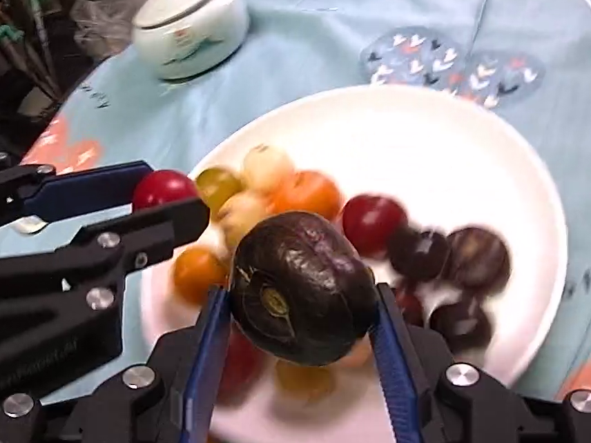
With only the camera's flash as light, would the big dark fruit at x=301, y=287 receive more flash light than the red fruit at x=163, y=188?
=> yes
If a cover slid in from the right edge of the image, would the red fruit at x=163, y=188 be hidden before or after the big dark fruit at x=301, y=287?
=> after
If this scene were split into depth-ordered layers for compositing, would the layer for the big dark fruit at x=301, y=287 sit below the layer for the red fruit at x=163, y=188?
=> no
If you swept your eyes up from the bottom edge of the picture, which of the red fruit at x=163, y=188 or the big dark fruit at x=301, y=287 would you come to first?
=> the big dark fruit
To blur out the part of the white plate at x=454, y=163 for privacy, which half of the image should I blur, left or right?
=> right
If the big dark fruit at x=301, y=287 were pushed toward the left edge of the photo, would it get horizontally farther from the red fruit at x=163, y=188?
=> no
